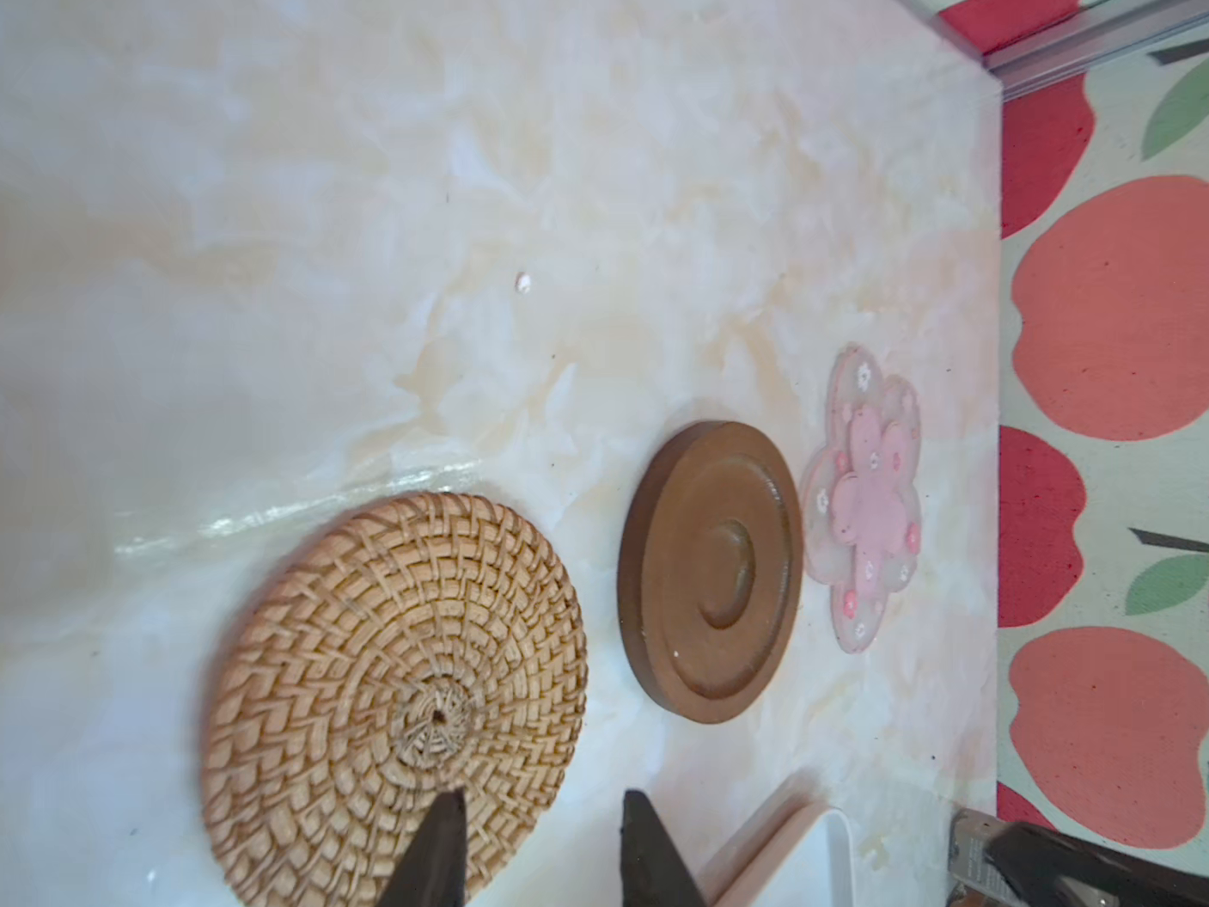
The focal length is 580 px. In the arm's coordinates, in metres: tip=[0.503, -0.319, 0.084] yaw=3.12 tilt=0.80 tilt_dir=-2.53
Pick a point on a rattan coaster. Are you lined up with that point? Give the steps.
Rattan coaster: at (393, 714)
Where the gripper would land if lowered straight down: (384, 699)
Gap right in the image ≈ 0.002 m
Gap up in the image ≈ -0.004 m
Image right, in the arm's axes = (cos(yaw), sin(yaw)) = (cos(3.12), sin(3.12)) = (-1.000, 0.022)
Image up, in the arm's axes = (-sin(yaw), cos(yaw)) = (-0.022, -1.000)
Move = gap right × image right + gap up × image up = 0.002 × (-1.000, 0.022) + (-0.004) × (-0.022, -1.000) = (-0.002, 0.004) m
New position = tip + move = (0.503, -0.319) + (-0.002, 0.004) = (0.501, -0.315) m
Length of the move = √((-0.002)² + 0.004²) = 0.004 m
Lined up (within 0.02 m)? 0.004 < 0.02, so yes
